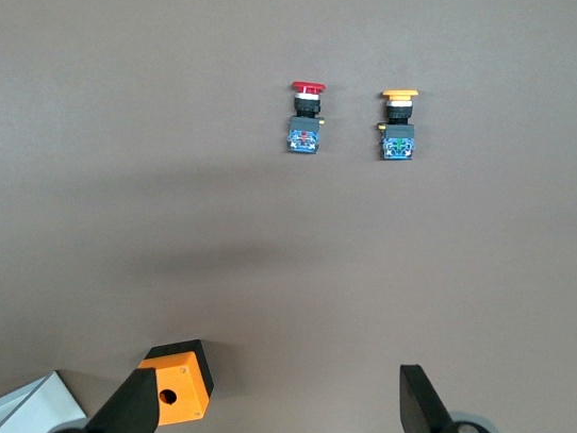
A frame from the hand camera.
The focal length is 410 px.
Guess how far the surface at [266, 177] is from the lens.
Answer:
50.4 centimetres.
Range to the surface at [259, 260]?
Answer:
52.9 centimetres.
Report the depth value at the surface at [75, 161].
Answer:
51.4 centimetres.
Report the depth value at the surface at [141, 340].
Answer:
56.6 centimetres.
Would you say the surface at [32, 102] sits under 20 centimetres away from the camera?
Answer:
No.
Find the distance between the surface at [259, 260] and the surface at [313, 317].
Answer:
10.6 centimetres.
